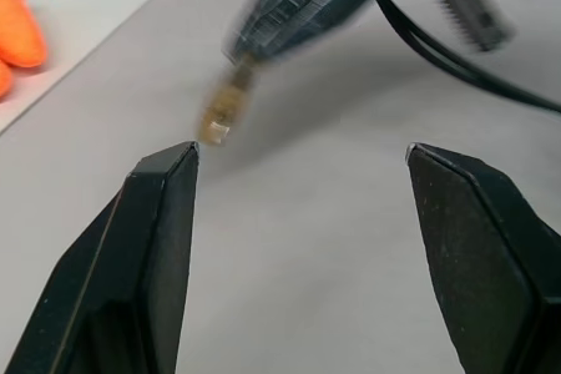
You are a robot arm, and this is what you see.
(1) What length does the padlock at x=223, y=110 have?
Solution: ~3.2 cm
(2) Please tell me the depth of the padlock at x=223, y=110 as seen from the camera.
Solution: ~14.9 cm
